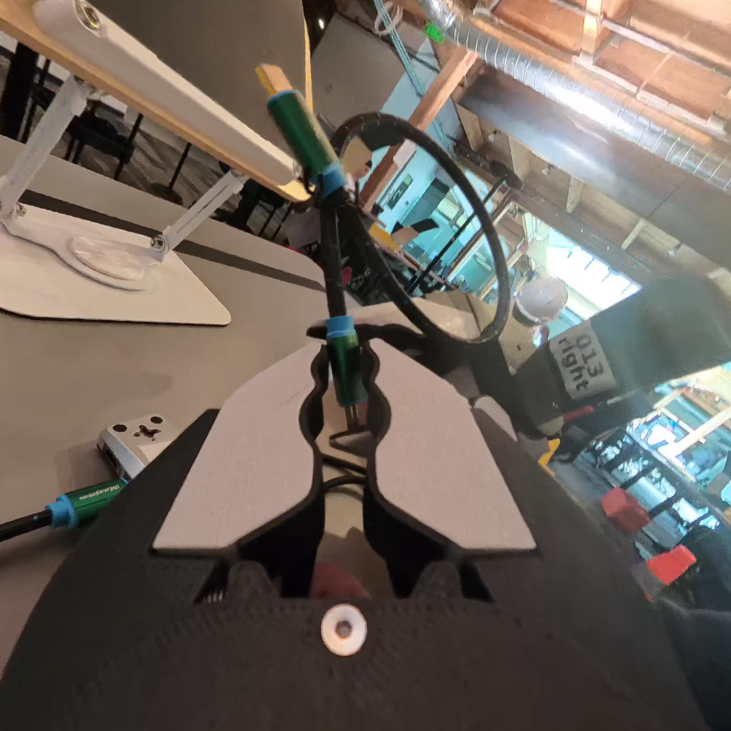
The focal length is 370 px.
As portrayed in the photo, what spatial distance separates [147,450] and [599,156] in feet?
16.075

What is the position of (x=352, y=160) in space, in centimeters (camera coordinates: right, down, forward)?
(-10.7, -149.1, 273.3)

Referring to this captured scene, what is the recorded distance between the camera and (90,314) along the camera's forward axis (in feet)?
0.908

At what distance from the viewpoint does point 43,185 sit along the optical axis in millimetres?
391

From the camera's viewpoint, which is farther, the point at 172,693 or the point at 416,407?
the point at 416,407

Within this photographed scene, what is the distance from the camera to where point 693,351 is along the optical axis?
0.560ft

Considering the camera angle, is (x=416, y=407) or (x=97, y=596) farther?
(x=416, y=407)

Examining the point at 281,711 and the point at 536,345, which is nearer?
the point at 281,711

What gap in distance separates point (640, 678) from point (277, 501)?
0.058 m

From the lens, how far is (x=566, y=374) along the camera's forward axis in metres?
0.224

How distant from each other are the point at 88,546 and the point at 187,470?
20 mm

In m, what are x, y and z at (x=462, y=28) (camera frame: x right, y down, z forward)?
(0.934, -3.298, 3.772)

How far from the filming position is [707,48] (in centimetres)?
319.0

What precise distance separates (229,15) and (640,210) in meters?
4.638

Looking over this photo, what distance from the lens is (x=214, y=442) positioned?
8.1cm

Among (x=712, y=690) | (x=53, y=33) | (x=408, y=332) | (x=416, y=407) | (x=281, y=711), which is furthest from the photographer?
(x=712, y=690)

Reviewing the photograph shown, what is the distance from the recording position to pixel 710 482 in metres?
4.058

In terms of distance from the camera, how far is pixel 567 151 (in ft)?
13.115

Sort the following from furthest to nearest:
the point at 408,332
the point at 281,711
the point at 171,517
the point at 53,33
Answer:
1. the point at 53,33
2. the point at 408,332
3. the point at 171,517
4. the point at 281,711

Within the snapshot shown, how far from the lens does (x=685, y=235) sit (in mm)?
3662

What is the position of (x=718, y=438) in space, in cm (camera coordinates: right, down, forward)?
(454.8, 97.0, 501.3)

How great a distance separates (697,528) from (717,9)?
160.93 inches

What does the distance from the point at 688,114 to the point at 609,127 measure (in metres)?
0.526
